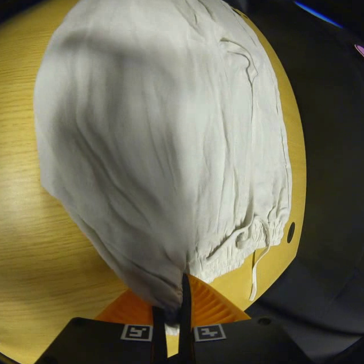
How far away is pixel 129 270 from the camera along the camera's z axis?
0.310ft

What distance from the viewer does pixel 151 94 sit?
110 millimetres

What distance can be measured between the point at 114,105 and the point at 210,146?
3.21 inches

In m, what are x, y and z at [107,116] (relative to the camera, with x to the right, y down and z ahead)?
(-0.041, -0.043, 0.092)

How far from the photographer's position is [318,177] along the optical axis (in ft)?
1.336

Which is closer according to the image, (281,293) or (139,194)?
(139,194)

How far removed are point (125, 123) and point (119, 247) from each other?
0.082 meters

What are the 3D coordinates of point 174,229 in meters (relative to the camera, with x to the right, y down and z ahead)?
(-0.005, 0.036, 0.119)

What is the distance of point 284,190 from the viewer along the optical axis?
9.08 inches

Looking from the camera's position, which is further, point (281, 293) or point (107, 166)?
point (281, 293)

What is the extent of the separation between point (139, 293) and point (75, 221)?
0.197ft

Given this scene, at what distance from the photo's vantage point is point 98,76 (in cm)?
8.6

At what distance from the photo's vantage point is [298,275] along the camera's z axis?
15.63 inches

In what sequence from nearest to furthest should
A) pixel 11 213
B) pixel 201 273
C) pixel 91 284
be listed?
pixel 11 213 → pixel 91 284 → pixel 201 273

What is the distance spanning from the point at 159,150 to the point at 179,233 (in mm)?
64

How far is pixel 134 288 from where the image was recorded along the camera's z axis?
0.291 ft

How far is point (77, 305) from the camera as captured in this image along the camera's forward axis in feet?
0.289

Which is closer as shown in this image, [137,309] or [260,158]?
[137,309]

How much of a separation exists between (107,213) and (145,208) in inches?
0.90

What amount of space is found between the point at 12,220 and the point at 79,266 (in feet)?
0.176

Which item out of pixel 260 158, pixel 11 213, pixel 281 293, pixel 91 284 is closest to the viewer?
pixel 11 213

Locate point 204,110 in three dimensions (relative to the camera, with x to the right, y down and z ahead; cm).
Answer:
(1.9, -6.7, 14.1)

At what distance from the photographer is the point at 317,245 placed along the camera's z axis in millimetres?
379
